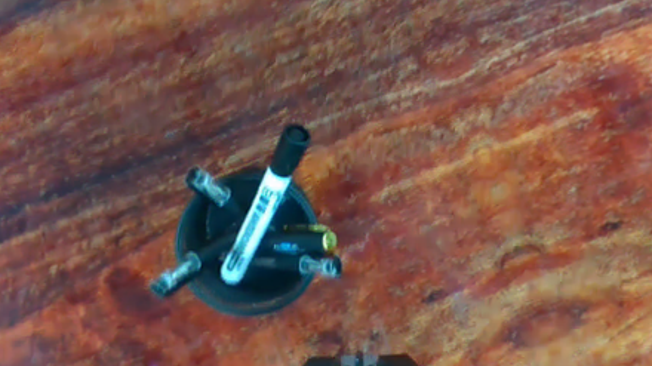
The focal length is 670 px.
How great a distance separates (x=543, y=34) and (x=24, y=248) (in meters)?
0.412

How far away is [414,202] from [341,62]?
0.384 feet

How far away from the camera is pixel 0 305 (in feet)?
1.647

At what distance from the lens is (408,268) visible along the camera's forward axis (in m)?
0.506

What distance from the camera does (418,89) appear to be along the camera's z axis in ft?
1.628

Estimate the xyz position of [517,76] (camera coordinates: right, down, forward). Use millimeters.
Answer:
(144, -80, 497)

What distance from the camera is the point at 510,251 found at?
0.506 meters

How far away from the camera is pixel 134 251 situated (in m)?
0.501

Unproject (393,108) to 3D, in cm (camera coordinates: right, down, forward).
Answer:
(5.0, -5.5, 49.7)

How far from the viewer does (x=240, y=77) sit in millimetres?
494

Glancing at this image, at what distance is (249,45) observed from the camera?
1.615 feet

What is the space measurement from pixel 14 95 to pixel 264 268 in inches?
8.99

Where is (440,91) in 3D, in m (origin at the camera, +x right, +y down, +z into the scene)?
(0.086, -0.069, 0.497)

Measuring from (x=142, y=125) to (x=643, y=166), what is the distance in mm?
377

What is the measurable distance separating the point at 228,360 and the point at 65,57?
0.250 m

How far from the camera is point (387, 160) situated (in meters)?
0.500

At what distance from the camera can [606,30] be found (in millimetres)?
495

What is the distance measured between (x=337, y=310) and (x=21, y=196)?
0.798ft
